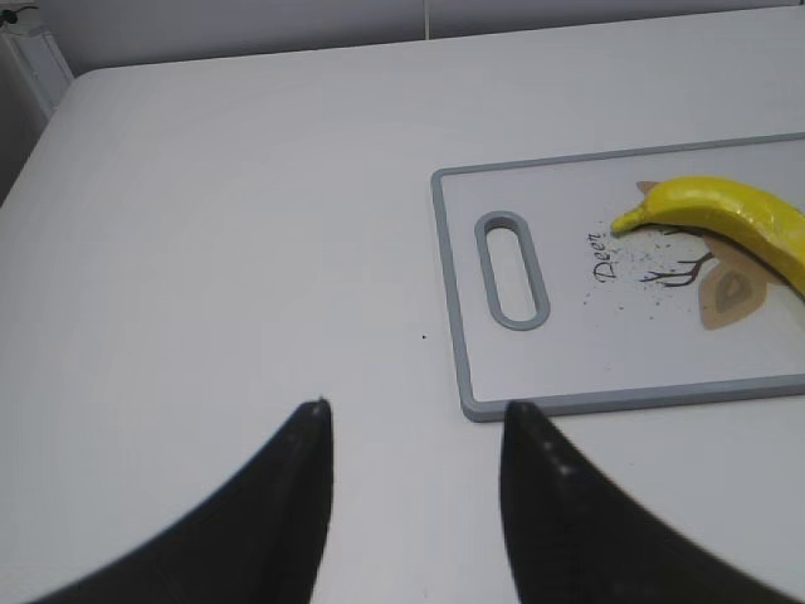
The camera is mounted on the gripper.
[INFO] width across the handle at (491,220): 4.1 cm
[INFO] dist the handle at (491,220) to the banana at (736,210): 16.7 cm
